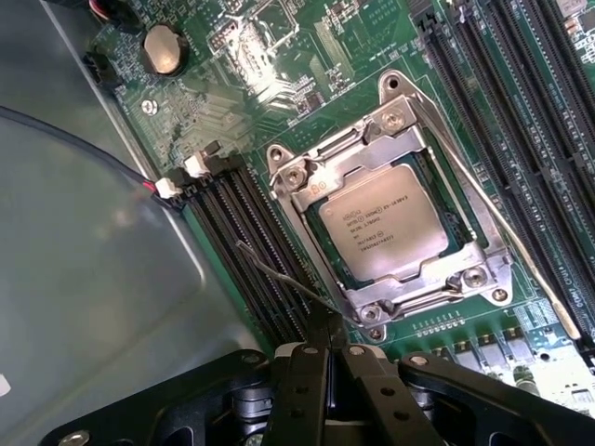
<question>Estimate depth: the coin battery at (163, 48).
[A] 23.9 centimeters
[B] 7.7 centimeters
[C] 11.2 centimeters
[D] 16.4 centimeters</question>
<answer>D</answer>
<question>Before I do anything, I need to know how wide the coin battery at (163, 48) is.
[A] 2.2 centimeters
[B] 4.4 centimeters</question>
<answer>A</answer>
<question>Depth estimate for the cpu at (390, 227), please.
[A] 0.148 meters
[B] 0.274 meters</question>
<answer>A</answer>
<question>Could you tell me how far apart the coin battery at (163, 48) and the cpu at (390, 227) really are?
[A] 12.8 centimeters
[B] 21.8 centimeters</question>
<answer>A</answer>
